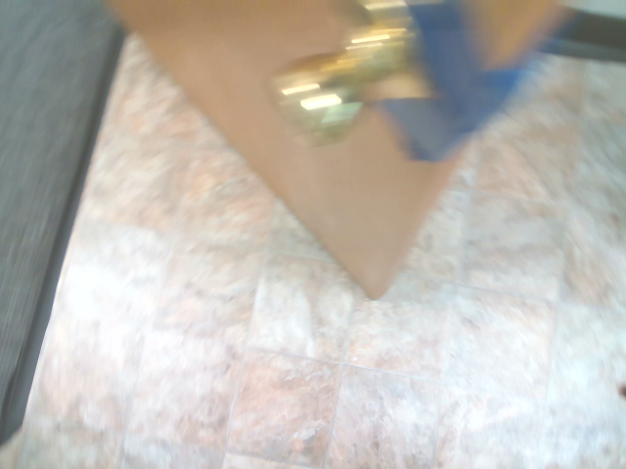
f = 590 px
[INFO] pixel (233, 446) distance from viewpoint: 113.8cm.
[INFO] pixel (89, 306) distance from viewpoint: 120.1cm.
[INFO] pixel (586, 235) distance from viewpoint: 121.4cm.
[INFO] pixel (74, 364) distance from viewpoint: 117.8cm.
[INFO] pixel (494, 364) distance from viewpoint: 116.0cm.
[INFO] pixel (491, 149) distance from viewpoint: 125.8cm.
